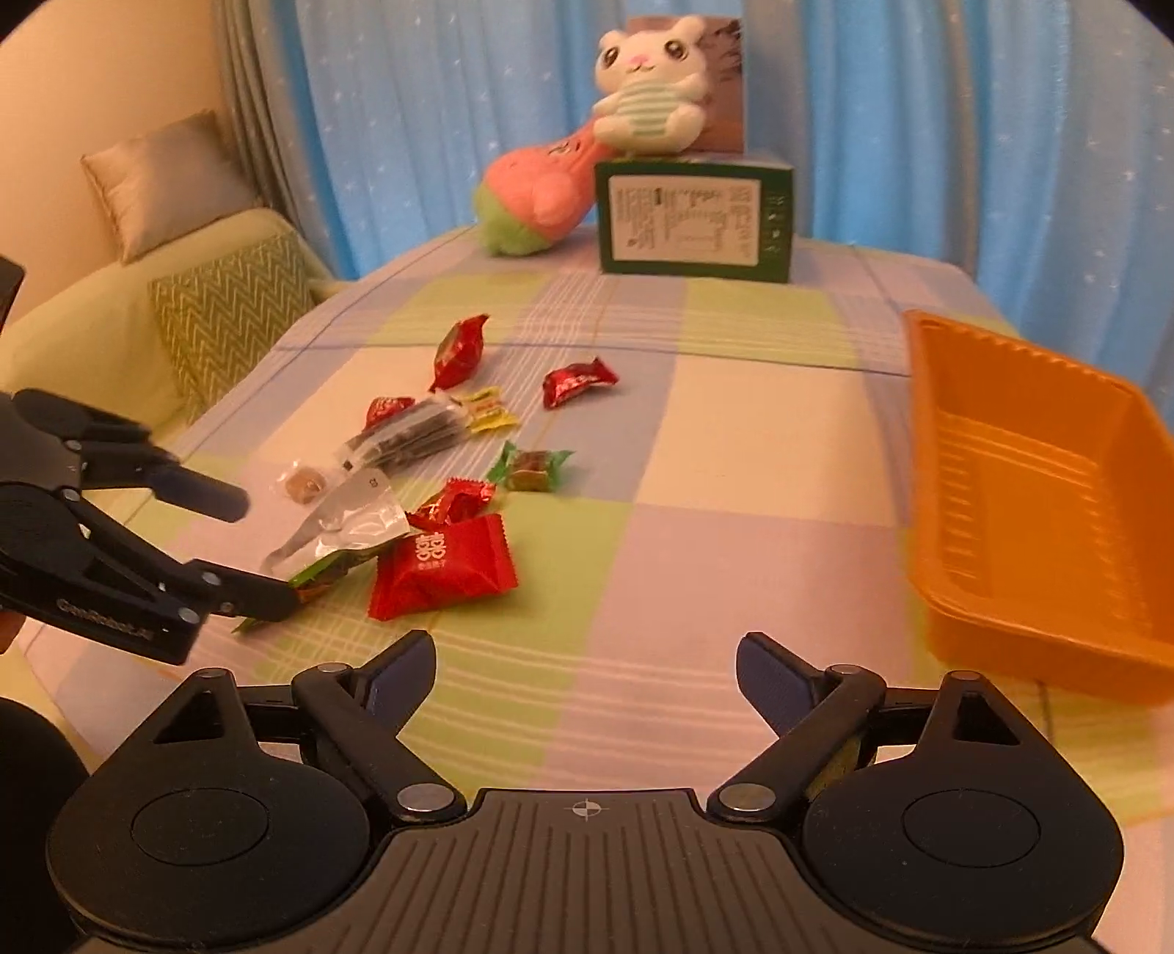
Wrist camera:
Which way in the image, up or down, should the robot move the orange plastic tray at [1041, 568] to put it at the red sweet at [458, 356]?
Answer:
up
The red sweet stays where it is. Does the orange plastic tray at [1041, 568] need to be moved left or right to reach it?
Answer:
left
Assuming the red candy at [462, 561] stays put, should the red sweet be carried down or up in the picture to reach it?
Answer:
down
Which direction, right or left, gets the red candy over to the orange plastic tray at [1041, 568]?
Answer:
right
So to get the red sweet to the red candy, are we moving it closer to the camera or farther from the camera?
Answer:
closer
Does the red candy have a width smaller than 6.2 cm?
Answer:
yes
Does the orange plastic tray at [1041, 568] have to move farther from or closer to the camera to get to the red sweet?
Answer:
farther
